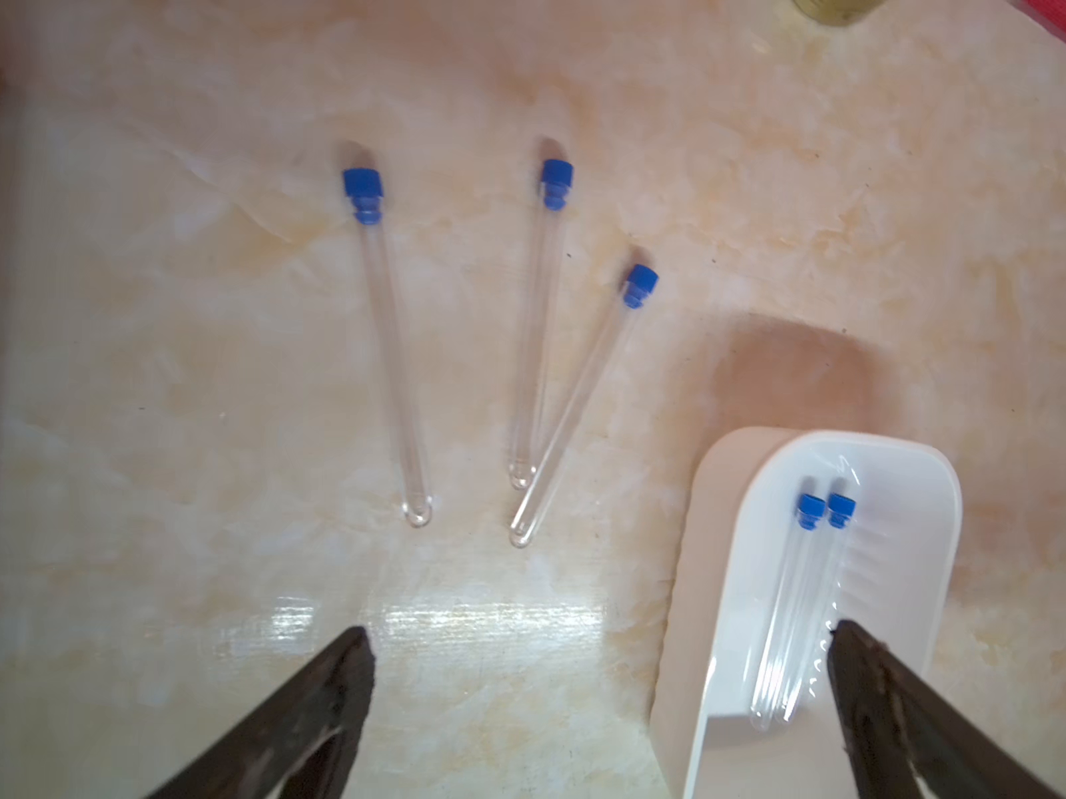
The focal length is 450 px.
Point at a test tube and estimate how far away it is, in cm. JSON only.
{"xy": [639, 284], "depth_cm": 24.6}
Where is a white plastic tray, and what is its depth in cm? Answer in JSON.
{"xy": [719, 758], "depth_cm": 32.0}
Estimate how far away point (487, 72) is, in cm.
21.8
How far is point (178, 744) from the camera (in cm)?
21.5
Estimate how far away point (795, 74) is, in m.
0.270
